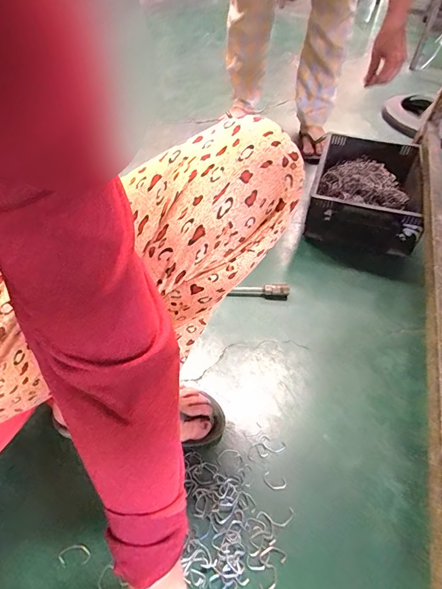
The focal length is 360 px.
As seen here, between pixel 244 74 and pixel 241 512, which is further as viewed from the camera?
pixel 244 74

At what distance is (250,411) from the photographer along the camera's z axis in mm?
556

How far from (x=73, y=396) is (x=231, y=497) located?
311 mm

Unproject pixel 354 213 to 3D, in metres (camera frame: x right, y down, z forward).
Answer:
(0.295, -0.180, 0.789)

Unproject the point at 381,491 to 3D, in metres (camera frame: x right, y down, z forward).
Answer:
(0.222, 0.273, 0.495)

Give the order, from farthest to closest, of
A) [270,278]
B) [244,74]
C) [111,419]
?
[244,74], [270,278], [111,419]

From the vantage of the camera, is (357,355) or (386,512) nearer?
(386,512)

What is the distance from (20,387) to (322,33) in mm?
1098

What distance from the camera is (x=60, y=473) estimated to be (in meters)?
0.476

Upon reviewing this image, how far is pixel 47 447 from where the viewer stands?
0.490 metres

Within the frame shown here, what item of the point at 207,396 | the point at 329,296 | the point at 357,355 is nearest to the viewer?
the point at 207,396

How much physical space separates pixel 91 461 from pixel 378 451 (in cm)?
43.4

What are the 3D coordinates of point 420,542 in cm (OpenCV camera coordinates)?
(25.5, 31.7, 45.7)

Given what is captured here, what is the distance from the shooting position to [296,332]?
2.188ft

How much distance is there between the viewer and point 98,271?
0.195 meters

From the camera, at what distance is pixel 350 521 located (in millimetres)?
467

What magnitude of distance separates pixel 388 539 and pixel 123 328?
0.465 metres

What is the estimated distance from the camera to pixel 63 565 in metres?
0.414

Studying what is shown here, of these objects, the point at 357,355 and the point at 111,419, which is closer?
the point at 111,419

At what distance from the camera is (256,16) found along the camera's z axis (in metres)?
0.972

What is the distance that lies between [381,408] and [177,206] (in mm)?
473

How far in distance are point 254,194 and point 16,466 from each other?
0.460 meters

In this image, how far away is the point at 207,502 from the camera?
0.463m
